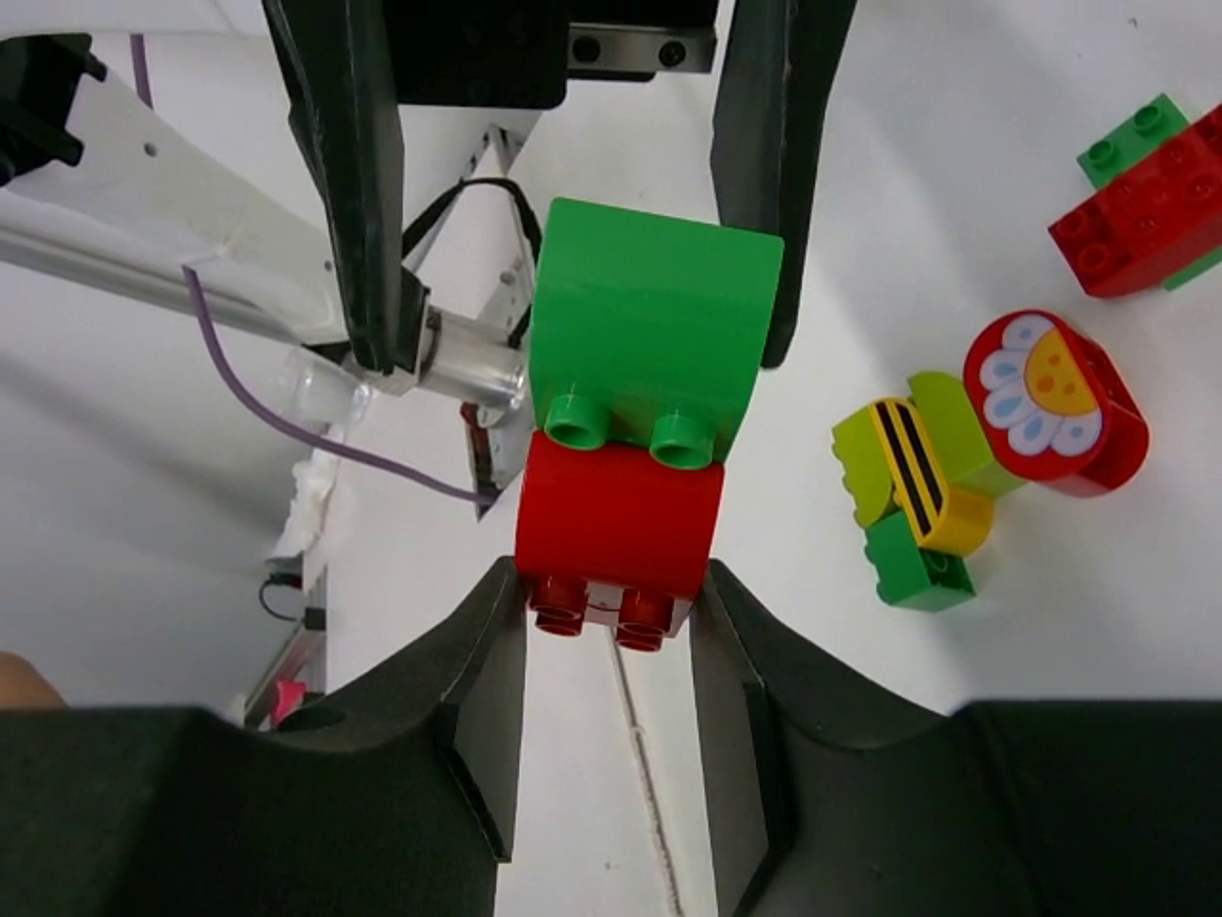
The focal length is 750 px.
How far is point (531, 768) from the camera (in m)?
0.489
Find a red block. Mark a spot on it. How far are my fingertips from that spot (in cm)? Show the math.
Where the fingertips would meet: at (610, 577), depth ≈ 14.9 cm
Red block: at (617, 524), depth ≈ 12.1 cm
Ahead = object depth - fingertip depth = 12.1 - 14.9 = -2.8 cm
Right of the fingertips ≈ 0.2 cm
Down from the fingertips ≈ -1.3 cm
Total distance = √(ahead² + right² + down²) = √((-2.8)² + 0.2² + (-1.3)²) = 3.1 cm
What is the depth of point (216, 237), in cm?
42.1
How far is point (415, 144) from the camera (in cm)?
82.2
